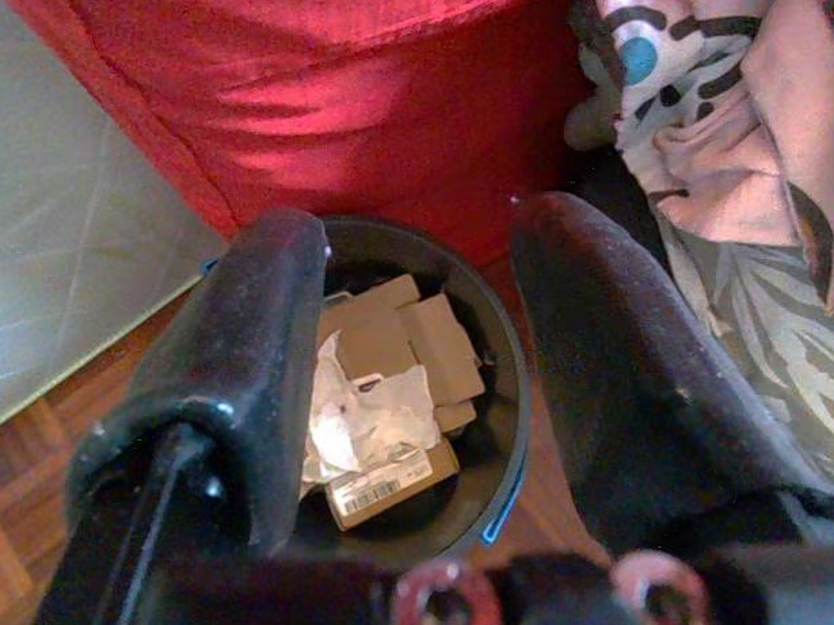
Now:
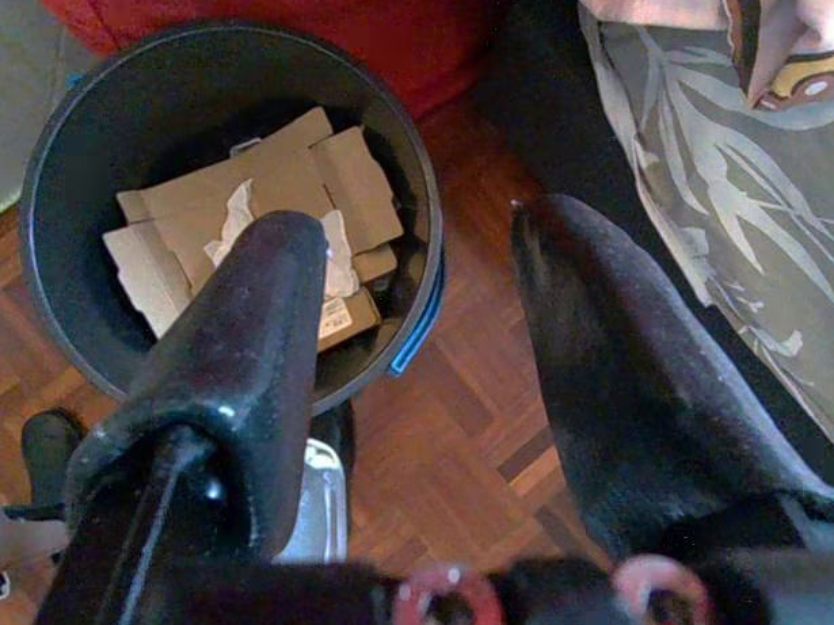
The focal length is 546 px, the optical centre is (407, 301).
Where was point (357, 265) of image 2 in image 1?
[438, 416]
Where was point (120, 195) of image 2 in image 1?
hidden
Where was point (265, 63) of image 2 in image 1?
[366, 243]
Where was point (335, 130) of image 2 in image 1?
[422, 296]
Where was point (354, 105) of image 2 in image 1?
[439, 272]
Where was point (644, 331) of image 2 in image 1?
on the gripper
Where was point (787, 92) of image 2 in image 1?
out of view
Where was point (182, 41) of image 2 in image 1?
hidden
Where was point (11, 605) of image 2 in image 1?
out of view
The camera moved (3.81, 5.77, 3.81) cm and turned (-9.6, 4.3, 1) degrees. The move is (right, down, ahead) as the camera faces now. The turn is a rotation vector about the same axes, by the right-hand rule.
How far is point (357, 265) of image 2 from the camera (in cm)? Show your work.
Same point in image 1: (438, 416)
Lens distortion: small
Without the rotation = (438, 416) rotated by (9.6, -4.3, -1) degrees = (398, 323)
Shift in y = 323 - 265 = 58 px
Pixels from centre = 323 - 301 = 22 px
Depth = (focal length · move down - pixels from centre · move ahead) / shift = (546 · 5.77 - 22 · 3.81) / 58 = (3150.42 - 83.82) / 58 = 3066.6 / 58 = 52.9 cm
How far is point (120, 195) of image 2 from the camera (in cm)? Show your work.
Same point in image 1: hidden, so can't triangulate
Depth ≈ 48.0 cm
